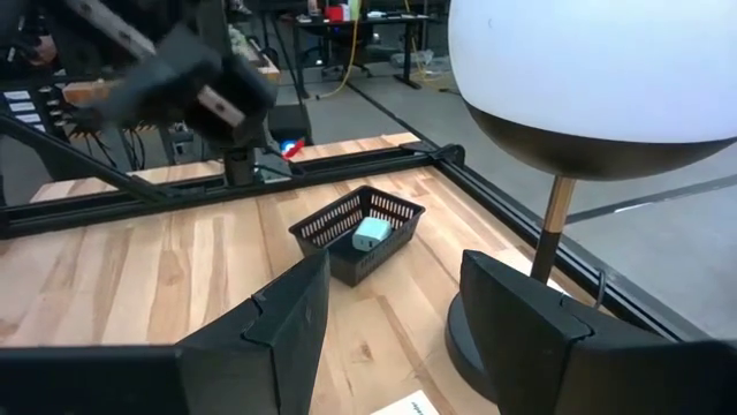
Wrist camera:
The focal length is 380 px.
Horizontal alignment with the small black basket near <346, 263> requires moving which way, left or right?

I'd say left.

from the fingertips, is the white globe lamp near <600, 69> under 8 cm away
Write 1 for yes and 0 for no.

0

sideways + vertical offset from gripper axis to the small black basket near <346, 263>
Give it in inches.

To center the small black basket near <346, 263> on the tool axis, the gripper moves 1.4 in left and 6.4 in down.

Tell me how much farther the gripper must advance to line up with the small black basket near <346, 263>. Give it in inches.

The small black basket near <346, 263> is 11.6 in ahead.

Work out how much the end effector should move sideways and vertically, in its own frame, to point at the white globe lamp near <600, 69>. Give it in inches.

To center the white globe lamp near <600, 69> on the tool axis, the gripper moves 4.0 in right and 2.1 in up.

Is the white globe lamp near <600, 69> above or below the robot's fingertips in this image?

The white globe lamp near <600, 69> appears above the robot's fingertips in the image.

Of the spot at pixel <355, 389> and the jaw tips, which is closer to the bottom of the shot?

The spot at pixel <355, 389> is closer to the bottom edge than the jaw tips.

